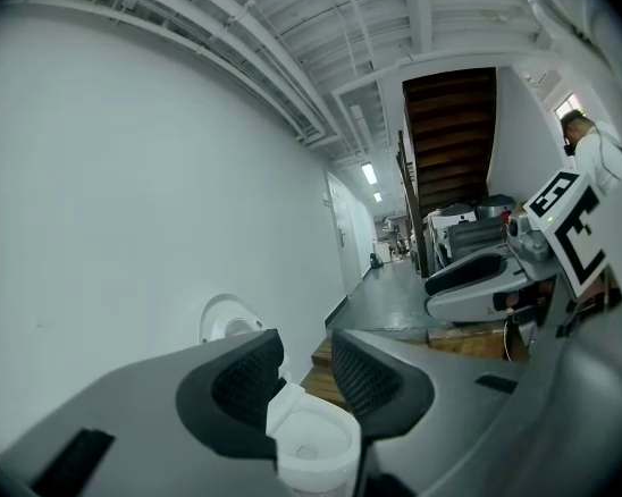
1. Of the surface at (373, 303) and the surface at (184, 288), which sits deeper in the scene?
The surface at (373, 303), by depth.
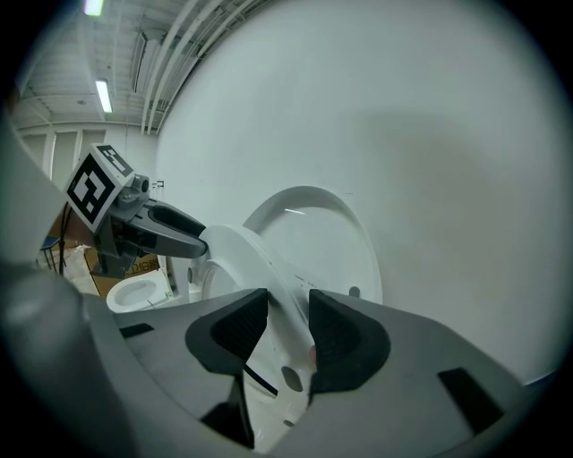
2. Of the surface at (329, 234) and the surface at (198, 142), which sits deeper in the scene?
The surface at (198, 142), by depth.
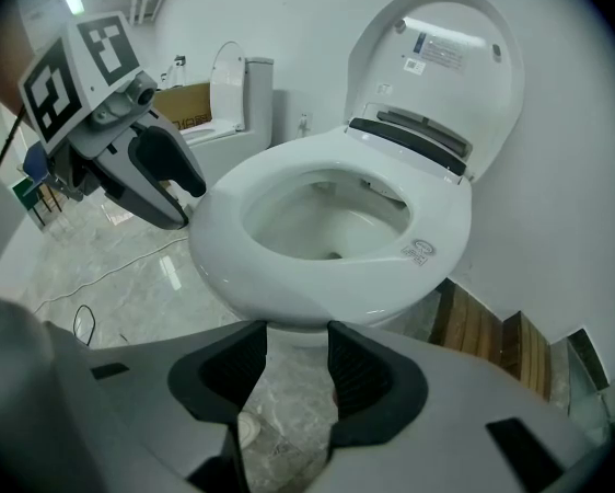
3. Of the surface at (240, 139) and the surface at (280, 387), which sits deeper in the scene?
The surface at (240, 139), by depth.
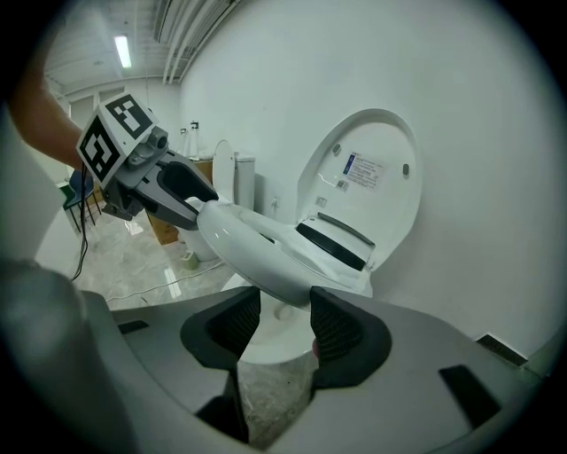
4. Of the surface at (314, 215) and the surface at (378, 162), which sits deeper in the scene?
The surface at (314, 215), by depth.
